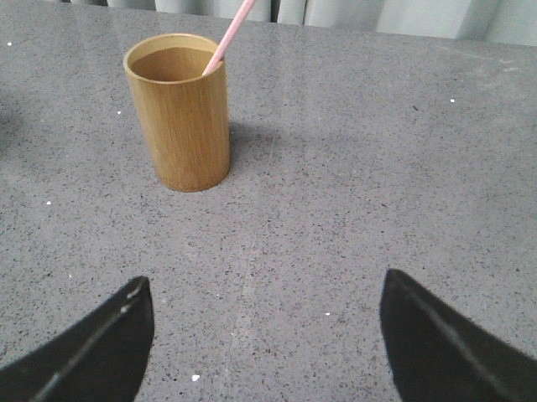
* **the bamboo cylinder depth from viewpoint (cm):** 33.3
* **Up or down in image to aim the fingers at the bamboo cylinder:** up
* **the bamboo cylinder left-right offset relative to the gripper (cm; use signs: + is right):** -7.2
